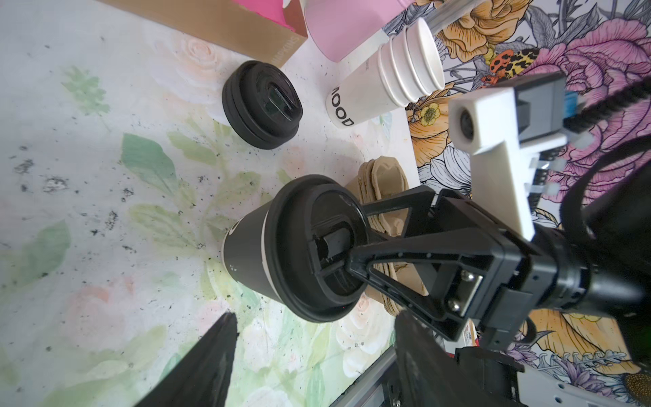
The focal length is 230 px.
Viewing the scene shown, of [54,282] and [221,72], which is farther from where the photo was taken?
[221,72]

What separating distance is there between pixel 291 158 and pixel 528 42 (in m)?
0.67

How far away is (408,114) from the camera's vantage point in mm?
749

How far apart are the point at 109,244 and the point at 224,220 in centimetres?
8.3

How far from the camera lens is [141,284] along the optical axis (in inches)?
6.60

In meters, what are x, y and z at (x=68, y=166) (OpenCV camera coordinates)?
(-0.168, -0.019, 0.153)

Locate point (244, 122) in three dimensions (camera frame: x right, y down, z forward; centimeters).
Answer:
(-7.7, -7.3, 23.8)

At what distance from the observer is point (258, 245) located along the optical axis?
0.14 metres

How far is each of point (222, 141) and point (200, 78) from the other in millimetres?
64

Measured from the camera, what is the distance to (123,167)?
17.5 centimetres

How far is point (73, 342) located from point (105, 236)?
61 mm

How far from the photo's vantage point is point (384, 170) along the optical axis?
0.35 meters

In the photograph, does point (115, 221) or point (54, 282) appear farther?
point (115, 221)

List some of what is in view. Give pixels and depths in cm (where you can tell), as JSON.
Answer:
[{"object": "dark cup", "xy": [246, 253]}, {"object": "black lid", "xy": [299, 229], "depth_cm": 12.4}]

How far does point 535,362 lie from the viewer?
54.6 cm

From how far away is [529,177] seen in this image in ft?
0.45

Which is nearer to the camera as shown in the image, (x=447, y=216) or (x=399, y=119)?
(x=447, y=216)

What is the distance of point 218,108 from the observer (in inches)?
9.52
